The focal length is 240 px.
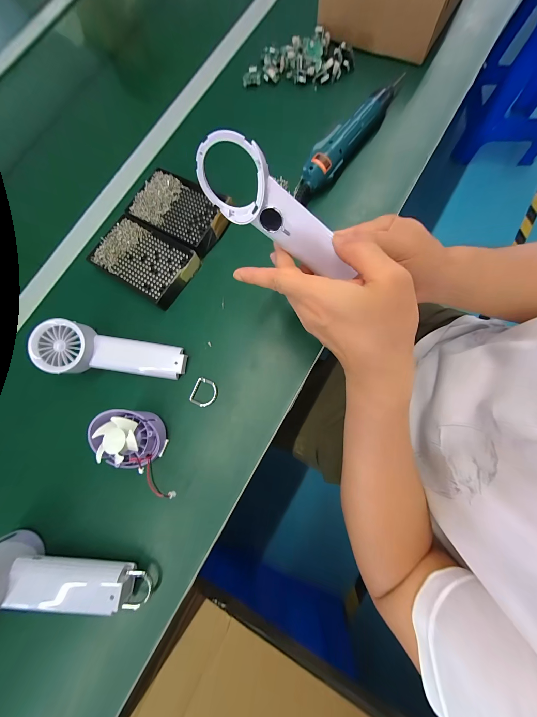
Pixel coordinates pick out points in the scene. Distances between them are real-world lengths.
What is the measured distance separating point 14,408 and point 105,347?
0.315m

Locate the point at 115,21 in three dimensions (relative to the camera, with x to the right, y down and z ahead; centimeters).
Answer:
(-64.5, -141.9, 101.6)

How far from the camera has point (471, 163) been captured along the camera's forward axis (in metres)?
1.222

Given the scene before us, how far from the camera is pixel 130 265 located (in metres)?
0.343

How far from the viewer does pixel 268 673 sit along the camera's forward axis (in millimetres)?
432

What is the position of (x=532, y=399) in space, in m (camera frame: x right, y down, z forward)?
(0.237, 0.037, 0.216)

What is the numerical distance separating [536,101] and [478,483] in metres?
1.976

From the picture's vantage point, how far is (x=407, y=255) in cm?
22.9

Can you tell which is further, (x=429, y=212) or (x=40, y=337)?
(x=429, y=212)

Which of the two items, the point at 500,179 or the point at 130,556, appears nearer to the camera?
the point at 130,556

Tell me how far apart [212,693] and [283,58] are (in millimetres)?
1016

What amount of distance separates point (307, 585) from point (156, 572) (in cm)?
81.1

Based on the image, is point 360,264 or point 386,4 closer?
point 360,264

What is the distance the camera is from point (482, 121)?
1.137m

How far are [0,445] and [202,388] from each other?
39.1 cm

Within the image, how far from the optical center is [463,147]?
3.990 ft

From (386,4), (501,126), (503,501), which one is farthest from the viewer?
(501,126)

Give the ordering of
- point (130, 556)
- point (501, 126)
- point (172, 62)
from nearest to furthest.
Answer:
point (130, 556) → point (501, 126) → point (172, 62)

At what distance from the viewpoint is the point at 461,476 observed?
0.732ft

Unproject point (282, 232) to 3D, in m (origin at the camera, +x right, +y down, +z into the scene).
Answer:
(0.013, -0.116, 0.222)

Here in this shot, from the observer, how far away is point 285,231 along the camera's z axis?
220 mm

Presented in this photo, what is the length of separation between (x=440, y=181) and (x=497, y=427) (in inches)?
66.57

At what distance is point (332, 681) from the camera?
33.3 cm
